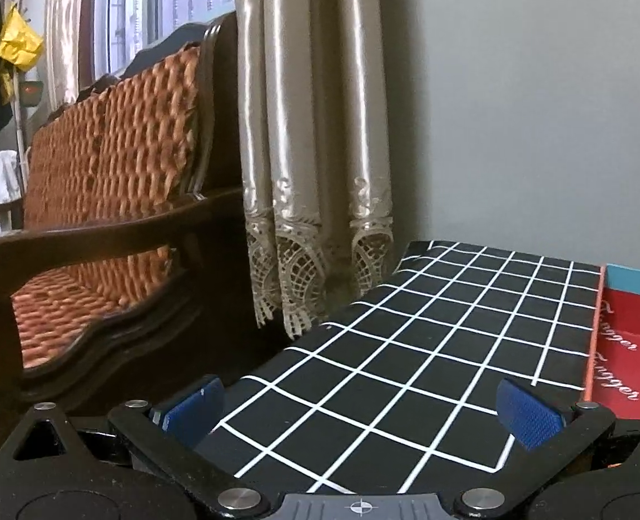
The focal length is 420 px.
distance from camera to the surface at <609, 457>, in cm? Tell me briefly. The distance between the lens and the surface at <609, 457> is 7.0 cm.
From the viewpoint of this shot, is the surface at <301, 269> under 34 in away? yes
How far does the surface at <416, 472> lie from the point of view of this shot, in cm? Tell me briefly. The depth of the surface at <416, 472> is 18.6 cm.
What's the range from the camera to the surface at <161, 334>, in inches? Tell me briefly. From where the picture was taken, the surface at <161, 334> is about 24.1 in away.
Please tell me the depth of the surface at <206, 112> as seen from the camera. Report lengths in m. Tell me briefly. Looking through the camera, the surface at <206, 112> is about 0.641 m away.
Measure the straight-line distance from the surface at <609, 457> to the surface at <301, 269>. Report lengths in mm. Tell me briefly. distance from the surface at <609, 457> to the surface at <301, 269> is roughly 500 mm
